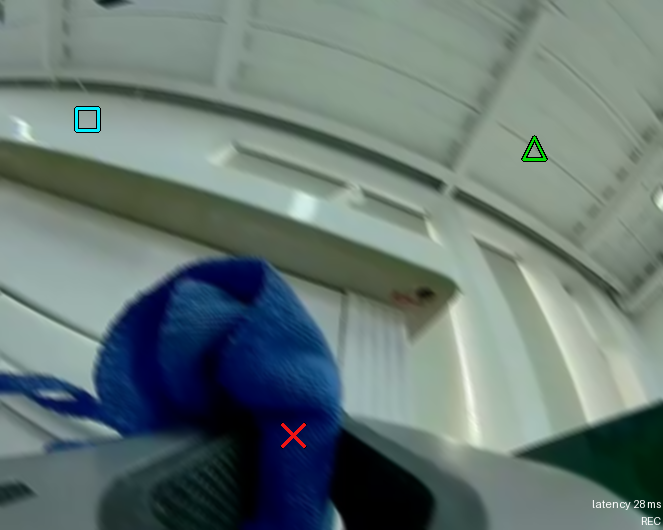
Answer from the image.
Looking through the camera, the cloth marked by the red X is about 0.2 ft away.
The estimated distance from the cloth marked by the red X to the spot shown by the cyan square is 7.5 ft.
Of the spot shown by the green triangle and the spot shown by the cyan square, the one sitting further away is the spot shown by the green triangle.
